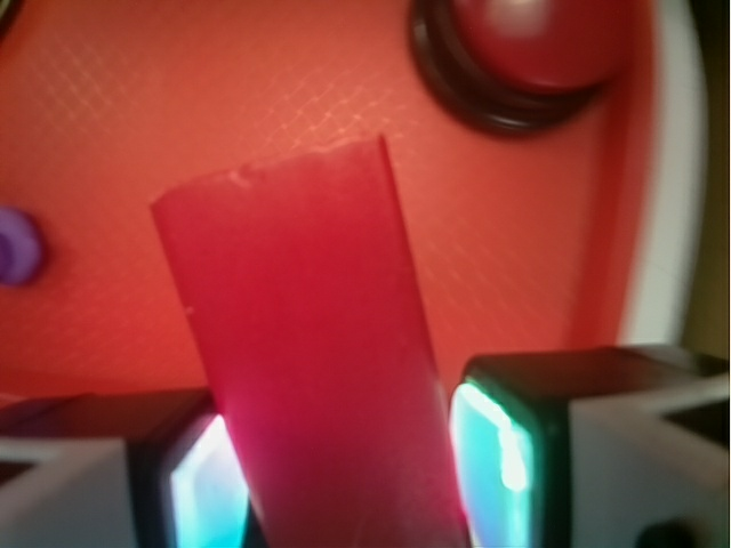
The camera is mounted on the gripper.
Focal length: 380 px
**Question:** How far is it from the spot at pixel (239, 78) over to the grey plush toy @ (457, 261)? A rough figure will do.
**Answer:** This photo doesn't show any grey plush toy.

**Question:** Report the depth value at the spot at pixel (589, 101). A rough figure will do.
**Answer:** 6 in

